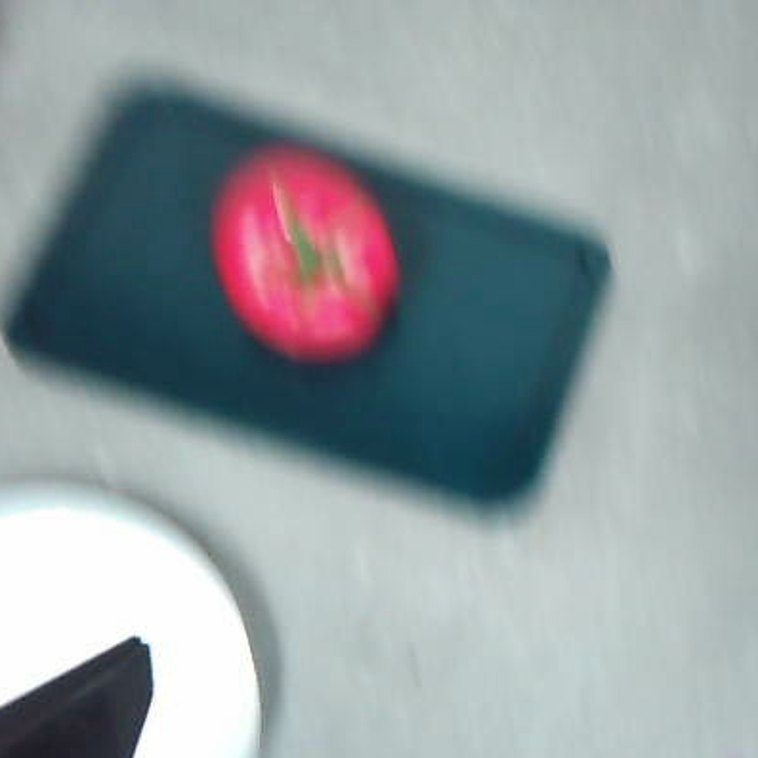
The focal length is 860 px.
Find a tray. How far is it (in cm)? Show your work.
Pixel: (472, 365)
Opposite edges: (62, 208), (570, 385)
Apparent span = sqrt((570 - 62)^2 + (385 - 208)^2) = 538 px
Real span ≈ 26.0 cm
Distance = focal length * real span / apparent span = 860 * 26.0 / 538 = 41.6 cm
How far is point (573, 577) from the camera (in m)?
0.418
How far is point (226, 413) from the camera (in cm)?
40.9
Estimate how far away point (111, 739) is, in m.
0.111
